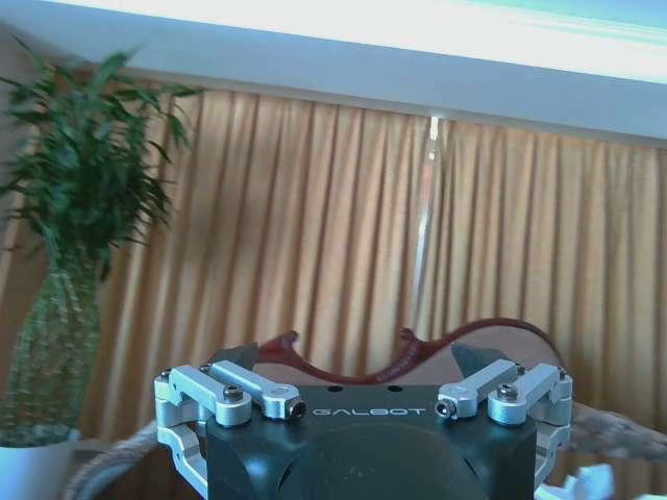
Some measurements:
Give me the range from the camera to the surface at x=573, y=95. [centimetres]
I'd say 214 cm.
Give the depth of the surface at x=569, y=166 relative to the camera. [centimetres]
It's 277 cm away.
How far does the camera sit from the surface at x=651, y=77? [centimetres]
The surface at x=651, y=77 sits about 194 cm away.
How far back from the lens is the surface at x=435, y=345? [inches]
Roughly 80 in from the viewpoint.
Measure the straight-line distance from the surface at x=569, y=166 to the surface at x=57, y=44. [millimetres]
My estimate is 3212 mm.
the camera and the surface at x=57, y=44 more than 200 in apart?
no
